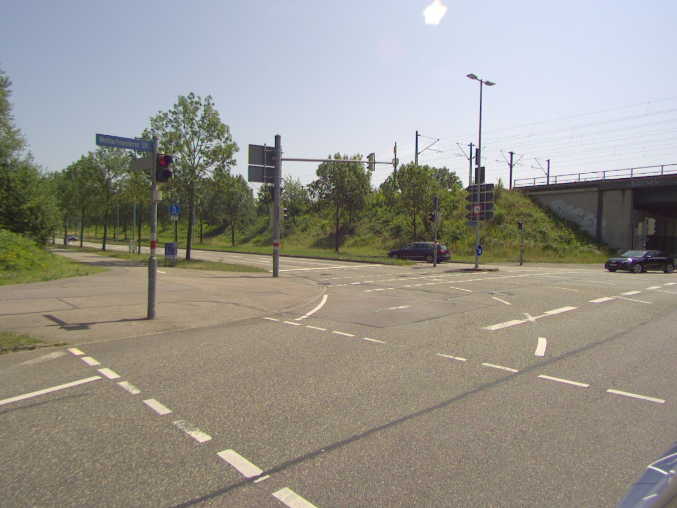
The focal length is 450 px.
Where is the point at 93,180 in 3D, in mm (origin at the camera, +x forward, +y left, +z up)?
(44081, 25205, 7270)

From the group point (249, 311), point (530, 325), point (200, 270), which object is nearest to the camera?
point (530, 325)

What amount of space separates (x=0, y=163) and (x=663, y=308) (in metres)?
30.4

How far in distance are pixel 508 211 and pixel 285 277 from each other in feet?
107

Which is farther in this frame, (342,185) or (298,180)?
(298,180)

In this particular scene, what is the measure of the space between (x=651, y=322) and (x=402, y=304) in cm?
502

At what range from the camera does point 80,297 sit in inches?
410

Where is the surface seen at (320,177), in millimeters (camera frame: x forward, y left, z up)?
(46041, 1941, 7644)

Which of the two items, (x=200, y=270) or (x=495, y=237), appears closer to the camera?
(x=200, y=270)

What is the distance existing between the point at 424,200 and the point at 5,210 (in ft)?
102

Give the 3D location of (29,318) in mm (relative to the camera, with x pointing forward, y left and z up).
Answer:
(7831, 5688, -1152)

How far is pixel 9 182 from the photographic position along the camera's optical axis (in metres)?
23.8

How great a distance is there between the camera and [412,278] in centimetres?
1914

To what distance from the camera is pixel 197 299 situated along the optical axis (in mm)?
11198

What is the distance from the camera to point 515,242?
1566 inches

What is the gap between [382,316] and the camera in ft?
31.5

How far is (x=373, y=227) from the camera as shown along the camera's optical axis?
5676 centimetres

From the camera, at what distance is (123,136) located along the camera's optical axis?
8.10m

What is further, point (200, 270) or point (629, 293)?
point (200, 270)

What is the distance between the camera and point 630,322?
30.9 feet

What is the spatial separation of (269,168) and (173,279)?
23.0 ft

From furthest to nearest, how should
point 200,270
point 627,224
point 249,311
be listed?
point 627,224 → point 200,270 → point 249,311

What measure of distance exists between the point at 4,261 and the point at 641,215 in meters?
48.0
